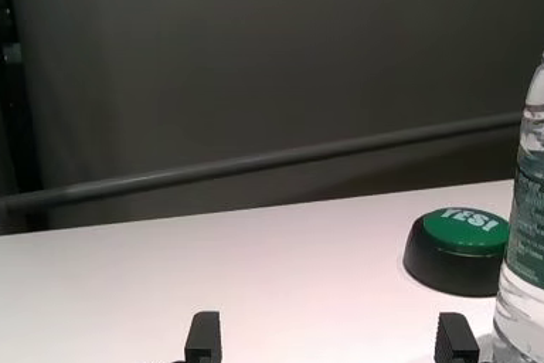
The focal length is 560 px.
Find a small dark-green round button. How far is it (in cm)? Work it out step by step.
Pixel: (456, 243)
Endpoints: (446, 292), (464, 208)
Size in pixels = sqrt((464 - 446)^2 + (292 - 208)^2) = 86 px
Real size ≈ 6.4 cm
Depth = focal length * real size / size in pixels = 560 * 6.4 / 86 = 41.7 cm
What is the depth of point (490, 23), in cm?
114.0
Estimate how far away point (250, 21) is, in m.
0.951
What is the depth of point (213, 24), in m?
0.931
